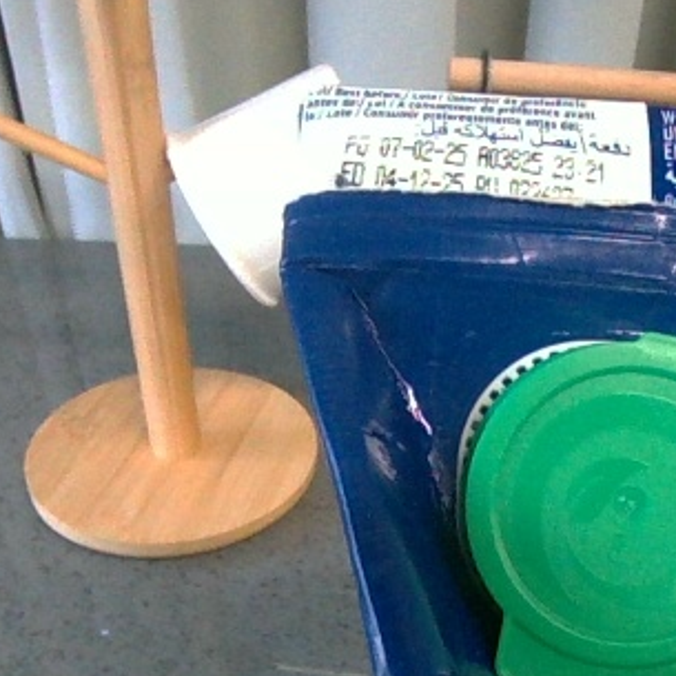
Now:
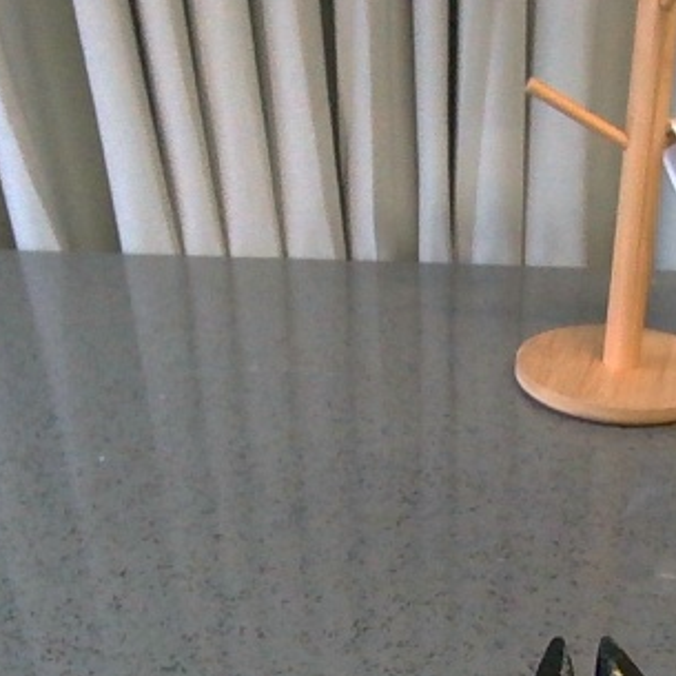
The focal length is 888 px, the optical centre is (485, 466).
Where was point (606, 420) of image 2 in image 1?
[124, 553]
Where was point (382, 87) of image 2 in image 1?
out of view
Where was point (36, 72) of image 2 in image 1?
out of view
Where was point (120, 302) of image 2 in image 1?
out of view
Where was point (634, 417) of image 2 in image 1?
[161, 550]
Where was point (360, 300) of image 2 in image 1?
out of view
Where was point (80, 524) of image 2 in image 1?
out of view
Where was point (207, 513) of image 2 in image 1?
out of view
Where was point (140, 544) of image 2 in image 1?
out of view
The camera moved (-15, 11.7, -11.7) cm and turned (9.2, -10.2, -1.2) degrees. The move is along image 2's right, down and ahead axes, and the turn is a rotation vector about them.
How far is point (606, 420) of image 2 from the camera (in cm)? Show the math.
Same point in image 1: (124, 553)
Lens distortion: small
Without the rotation = (124, 553) rotated by (-9.2, 10.2, 1.2) degrees = (287, 686)
Disparity in x = 287 - 606 = -319 px
Pixels from centre = 287 - 485 = -198 px
Depth = (focal length * move right - pixels from centre * move ahead) / disparity = (888 * (-15) - (-198) * (-11.7)) / (-319) = (-13320 - 2316.6) / (-319) = -15636.6 / (-319) = 49.0 cm
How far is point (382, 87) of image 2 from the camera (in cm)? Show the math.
Same point in image 1: out of view, so can't triangulate
Depth by eye ≈ 67.3 cm
